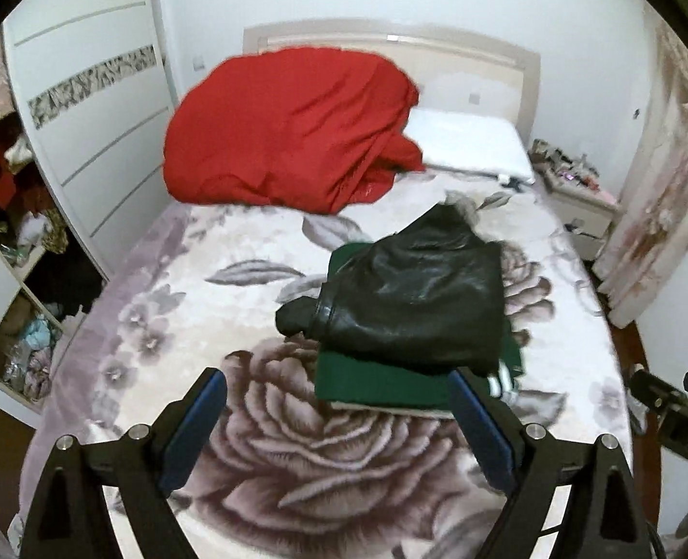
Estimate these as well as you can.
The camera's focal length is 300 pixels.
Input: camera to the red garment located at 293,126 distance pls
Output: The red garment located at 293,126 is at a depth of 30.2 inches.
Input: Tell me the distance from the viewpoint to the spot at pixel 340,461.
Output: The range from the camera to the spot at pixel 340,461 is 15.2 inches.
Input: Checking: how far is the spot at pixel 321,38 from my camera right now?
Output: From the lens, the spot at pixel 321,38 is about 37.3 inches away.
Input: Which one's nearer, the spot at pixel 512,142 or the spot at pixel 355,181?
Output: When the spot at pixel 512,142 and the spot at pixel 355,181 are compared by distance to the camera, the closer is the spot at pixel 355,181.
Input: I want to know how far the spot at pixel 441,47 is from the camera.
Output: Along the camera's viewing axis, the spot at pixel 441,47 is 35.1 inches out.
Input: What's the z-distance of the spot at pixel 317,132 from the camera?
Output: The spot at pixel 317,132 has a depth from the camera of 30.3 inches.
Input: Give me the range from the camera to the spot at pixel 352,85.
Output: The spot at pixel 352,85 lies at roughly 32.3 inches from the camera.
